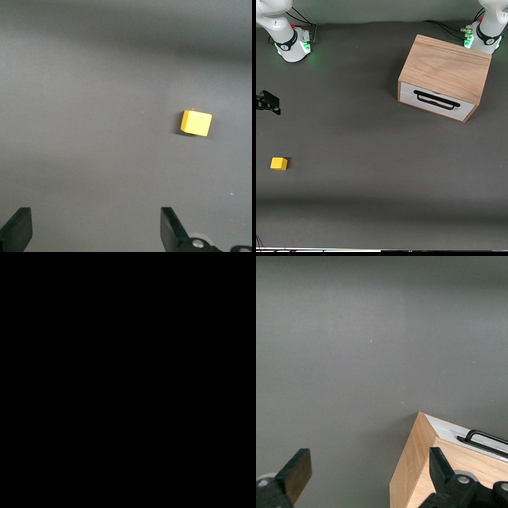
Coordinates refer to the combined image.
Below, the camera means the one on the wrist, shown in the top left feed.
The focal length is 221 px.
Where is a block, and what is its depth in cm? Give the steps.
Position in the image: (196, 123)
Edges: (181, 120), (210, 126)
Apparent size = √((210 − 181)² + (126 − 120)²) = 30 px
Actual size ≈ 6.3 cm
Distance from the camera = focal length × actual size ÷ apparent size = 221 × 6.3 ÷ 30 = 46.4 cm
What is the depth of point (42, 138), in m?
0.587
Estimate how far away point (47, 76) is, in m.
0.563
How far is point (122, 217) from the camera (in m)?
0.591
